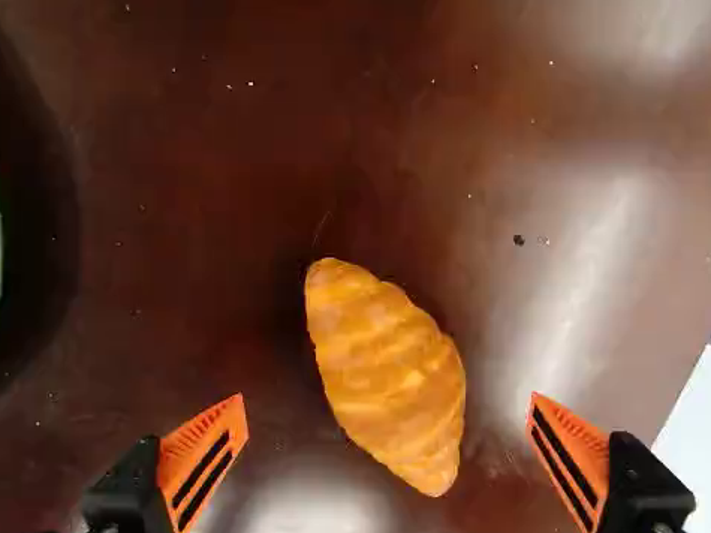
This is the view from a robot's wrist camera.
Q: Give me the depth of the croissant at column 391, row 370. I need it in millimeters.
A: 155mm
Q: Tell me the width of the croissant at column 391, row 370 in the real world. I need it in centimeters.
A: 6.5cm
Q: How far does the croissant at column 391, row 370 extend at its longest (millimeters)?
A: 110mm
